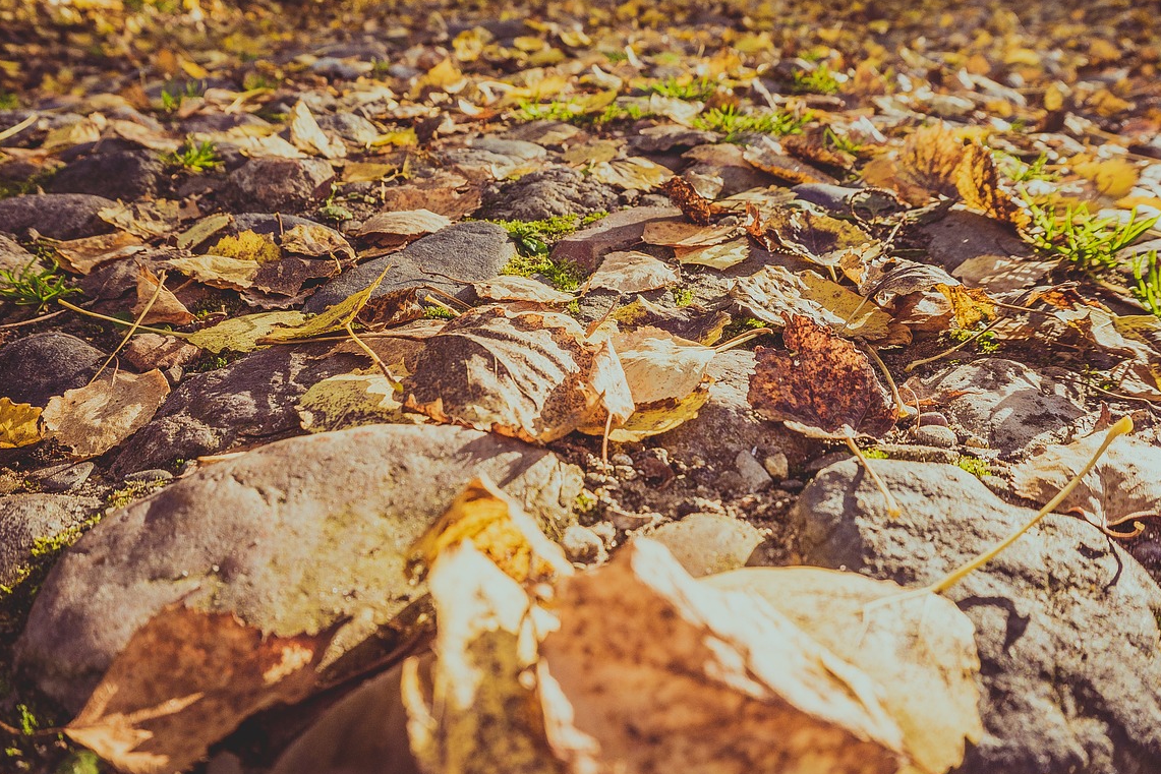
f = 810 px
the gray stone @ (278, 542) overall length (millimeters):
164
